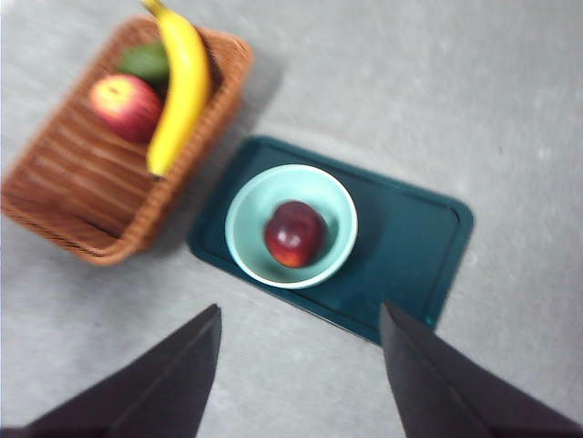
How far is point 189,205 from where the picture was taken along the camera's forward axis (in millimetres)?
471

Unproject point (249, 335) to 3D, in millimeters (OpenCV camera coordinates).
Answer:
(-48, 114, 400)

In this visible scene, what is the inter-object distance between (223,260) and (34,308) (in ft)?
0.711

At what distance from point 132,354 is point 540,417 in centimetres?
41.3

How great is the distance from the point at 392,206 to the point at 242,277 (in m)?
0.171

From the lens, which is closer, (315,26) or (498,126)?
(498,126)

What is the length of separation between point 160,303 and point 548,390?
36.4 centimetres

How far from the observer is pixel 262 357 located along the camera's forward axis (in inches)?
15.31

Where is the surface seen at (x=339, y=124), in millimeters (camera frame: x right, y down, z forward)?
(48, -110, 482)

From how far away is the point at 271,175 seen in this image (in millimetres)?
405

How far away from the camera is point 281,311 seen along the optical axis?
0.405 m

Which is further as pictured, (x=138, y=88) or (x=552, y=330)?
(x=138, y=88)

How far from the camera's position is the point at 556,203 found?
0.401m

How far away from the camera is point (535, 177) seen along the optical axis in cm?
41.5

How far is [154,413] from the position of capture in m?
0.079

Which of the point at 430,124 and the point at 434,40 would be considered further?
the point at 434,40

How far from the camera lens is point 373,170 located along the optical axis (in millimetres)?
450
